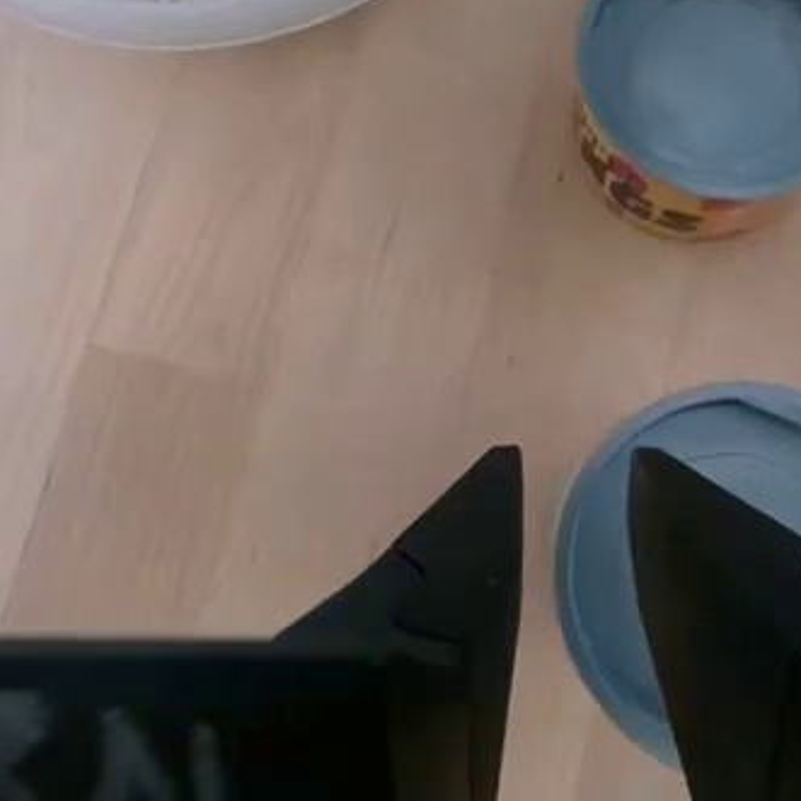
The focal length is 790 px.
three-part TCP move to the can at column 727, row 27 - right: 1.6 in / up: 2.6 in / forward: 3.8 in
